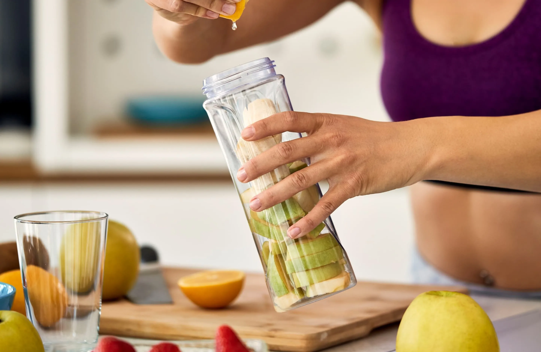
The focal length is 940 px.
Distance of the blue bowl at 167,110 from camera < 100 cm? Reply YES or NO.
Answer: NO
Estimate the distance from the camera to the kitchen knife at 150,281.
Answer: 108.1 cm
Assess if the green apple at 120,261 is at a larger distance from the camera than the green apple slice at 314,260. Reply YES or NO.
Answer: YES
